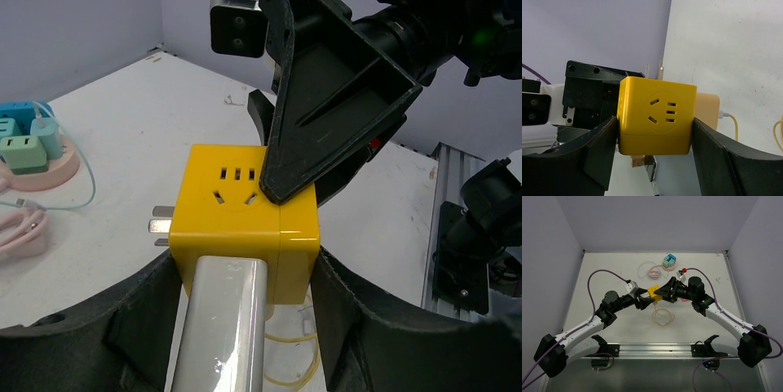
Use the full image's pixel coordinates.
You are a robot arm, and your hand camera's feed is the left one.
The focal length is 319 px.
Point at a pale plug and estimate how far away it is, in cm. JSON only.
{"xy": [220, 326], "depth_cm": 10.4}
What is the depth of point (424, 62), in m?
0.209
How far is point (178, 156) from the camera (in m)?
0.533
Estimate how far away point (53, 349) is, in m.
0.054
